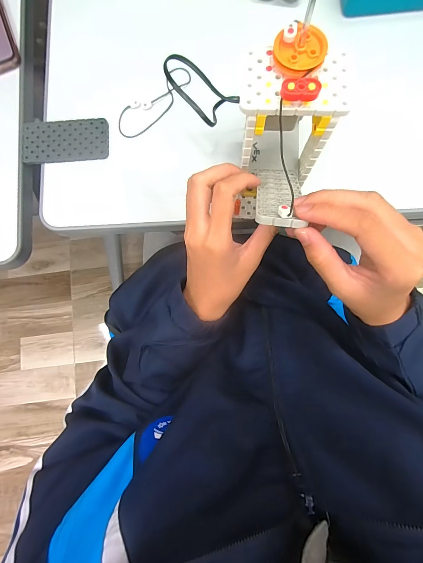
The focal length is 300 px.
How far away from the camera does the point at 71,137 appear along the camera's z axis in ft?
1.154

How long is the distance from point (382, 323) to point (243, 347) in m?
0.137

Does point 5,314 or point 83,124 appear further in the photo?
point 5,314

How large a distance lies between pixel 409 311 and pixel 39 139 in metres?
0.430

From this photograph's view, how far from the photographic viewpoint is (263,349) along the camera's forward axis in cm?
32.2

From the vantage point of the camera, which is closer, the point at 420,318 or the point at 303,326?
the point at 420,318

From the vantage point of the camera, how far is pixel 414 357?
0.264 meters

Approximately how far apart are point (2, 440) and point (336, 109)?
44.94 inches

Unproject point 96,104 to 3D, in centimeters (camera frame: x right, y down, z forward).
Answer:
(-13.8, -21.1, 35.6)

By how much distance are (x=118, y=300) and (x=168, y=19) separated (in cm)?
38.4

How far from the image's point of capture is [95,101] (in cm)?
35.7

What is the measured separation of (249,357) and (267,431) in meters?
0.088

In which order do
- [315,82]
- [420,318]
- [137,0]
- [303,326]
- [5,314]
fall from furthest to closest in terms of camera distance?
[5,314] → [137,0] → [303,326] → [420,318] → [315,82]

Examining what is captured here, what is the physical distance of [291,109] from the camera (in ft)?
0.656

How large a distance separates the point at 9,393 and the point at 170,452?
0.959m

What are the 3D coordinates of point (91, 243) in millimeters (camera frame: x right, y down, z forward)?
(-397, -126, 985)

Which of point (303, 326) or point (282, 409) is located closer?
point (282, 409)

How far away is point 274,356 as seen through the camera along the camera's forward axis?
0.316 metres

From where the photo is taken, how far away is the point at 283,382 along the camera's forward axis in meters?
0.292

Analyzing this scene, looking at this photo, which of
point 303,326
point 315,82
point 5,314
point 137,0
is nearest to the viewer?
point 315,82

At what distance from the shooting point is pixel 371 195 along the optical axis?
0.643ft

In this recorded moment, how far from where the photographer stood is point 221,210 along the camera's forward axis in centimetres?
23.6

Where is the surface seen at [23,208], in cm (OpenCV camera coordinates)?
(-22.1, -8.7, 35.1)
